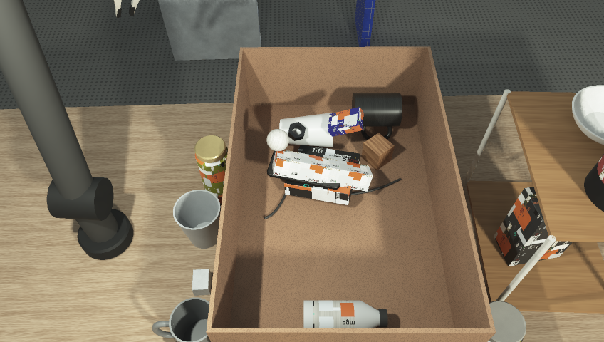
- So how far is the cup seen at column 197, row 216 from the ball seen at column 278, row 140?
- 8.6 inches
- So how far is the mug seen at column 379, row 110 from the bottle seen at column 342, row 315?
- 17.4 inches
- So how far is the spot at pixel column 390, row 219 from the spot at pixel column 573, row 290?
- 13.6 inches
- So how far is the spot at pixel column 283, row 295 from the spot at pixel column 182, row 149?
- 16.2 inches
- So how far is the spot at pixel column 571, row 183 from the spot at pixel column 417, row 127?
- 17.6 inches
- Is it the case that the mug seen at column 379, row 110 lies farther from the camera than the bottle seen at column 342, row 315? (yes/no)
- yes
